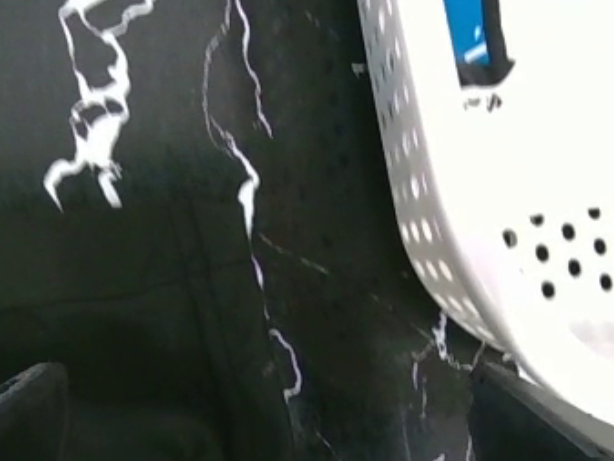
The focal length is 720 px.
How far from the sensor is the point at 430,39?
15.6cm

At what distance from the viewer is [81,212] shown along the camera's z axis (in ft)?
0.668

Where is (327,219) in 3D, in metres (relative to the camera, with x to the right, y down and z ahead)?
(0.006, -0.003, 0.224)

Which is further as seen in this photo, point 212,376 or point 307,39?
point 307,39

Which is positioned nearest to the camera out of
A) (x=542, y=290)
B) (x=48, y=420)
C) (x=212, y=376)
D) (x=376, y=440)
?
(x=48, y=420)

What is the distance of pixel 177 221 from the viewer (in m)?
0.206

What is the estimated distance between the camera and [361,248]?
0.738ft

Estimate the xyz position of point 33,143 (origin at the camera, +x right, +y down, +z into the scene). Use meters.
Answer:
(-0.080, -0.025, 0.207)

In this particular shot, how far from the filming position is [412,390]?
220 mm

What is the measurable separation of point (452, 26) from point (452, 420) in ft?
0.391

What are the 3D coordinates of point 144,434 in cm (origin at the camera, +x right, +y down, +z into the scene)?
(-4.2, 5.3, 18.0)

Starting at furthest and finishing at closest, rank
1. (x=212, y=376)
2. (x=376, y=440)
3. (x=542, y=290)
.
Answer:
1. (x=542, y=290)
2. (x=376, y=440)
3. (x=212, y=376)

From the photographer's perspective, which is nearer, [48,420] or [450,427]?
[48,420]

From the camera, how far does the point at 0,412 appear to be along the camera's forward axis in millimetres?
112

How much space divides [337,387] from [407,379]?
2.2 cm

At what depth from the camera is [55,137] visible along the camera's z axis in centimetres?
20.9

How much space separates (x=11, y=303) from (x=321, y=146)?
104mm

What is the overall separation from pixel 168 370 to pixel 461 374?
0.094 m

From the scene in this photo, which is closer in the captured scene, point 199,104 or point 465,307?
point 465,307

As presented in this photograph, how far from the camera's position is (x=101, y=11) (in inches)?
8.62

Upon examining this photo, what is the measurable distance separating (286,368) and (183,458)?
0.148 ft

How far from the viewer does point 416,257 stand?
0.208 meters

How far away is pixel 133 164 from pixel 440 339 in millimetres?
108
